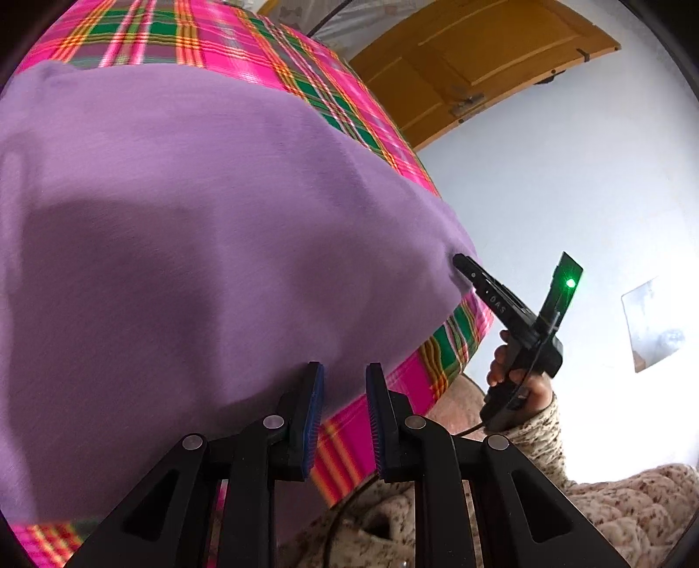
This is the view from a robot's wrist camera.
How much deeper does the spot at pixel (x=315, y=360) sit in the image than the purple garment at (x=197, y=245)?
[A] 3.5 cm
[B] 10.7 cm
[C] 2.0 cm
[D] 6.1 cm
[A]
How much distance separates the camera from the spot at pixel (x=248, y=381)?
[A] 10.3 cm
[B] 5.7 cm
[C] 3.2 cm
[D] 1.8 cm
[A]
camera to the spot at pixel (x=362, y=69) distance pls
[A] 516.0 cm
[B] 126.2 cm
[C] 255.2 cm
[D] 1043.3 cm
[B]
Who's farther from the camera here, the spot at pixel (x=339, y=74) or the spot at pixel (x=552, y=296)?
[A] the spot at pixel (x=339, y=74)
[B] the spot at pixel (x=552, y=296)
[A]
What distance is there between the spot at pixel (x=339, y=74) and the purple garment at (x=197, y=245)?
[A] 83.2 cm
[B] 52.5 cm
[B]
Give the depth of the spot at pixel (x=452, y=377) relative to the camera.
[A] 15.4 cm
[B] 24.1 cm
[B]
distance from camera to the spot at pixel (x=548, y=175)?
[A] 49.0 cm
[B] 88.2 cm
[B]
